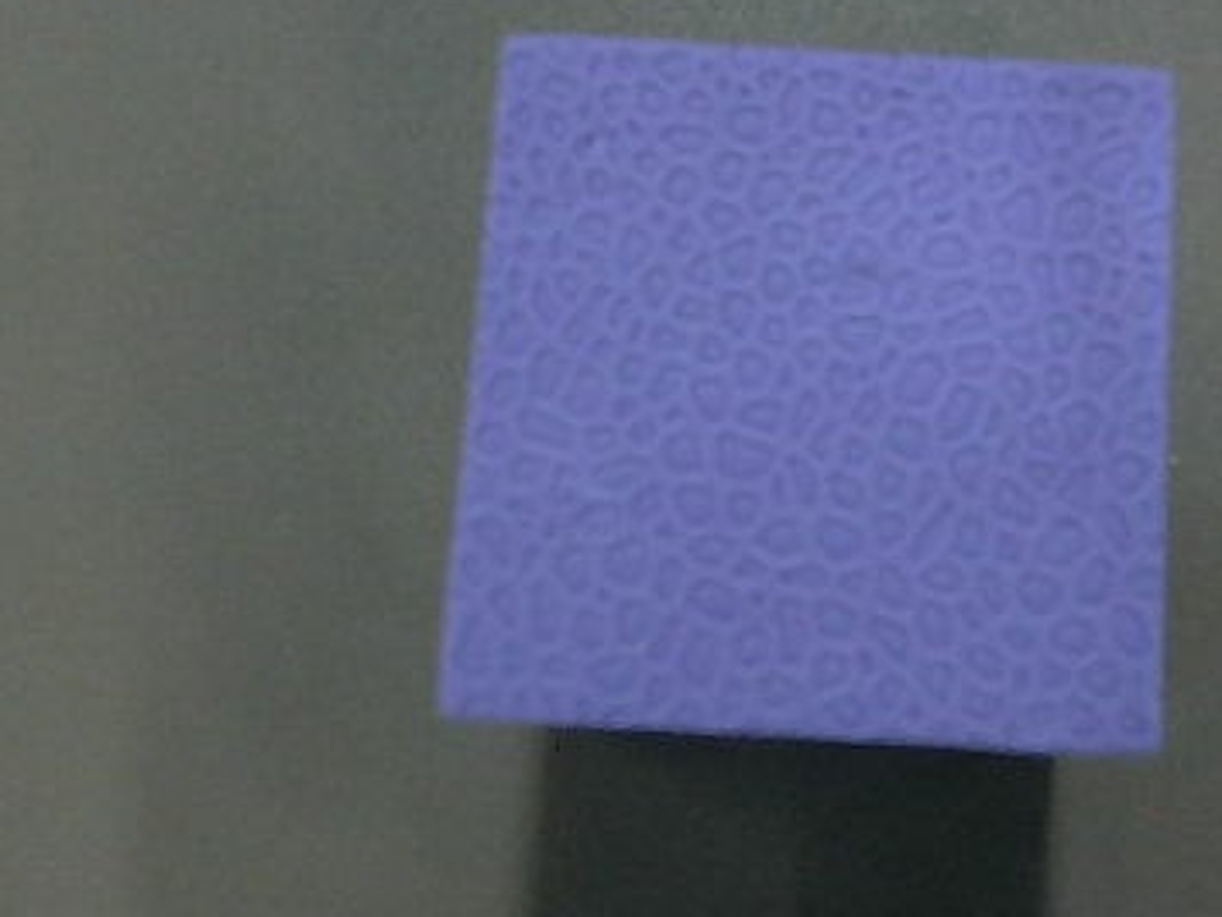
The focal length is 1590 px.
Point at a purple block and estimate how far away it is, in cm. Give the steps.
Pixel: (815, 448)
Opposite edges: (470, 375), (1166, 415)
Span in the image = sqrt((1166 - 470)^2 + (415 - 375)^2) = 697 px
Physical span ≈ 6.0 cm
Depth = focal length * physical span / span in the image = 1590 * 6.0 / 697 = 13.7 cm
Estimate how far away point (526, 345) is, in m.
0.14
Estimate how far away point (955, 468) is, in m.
0.14
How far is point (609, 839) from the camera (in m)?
0.19
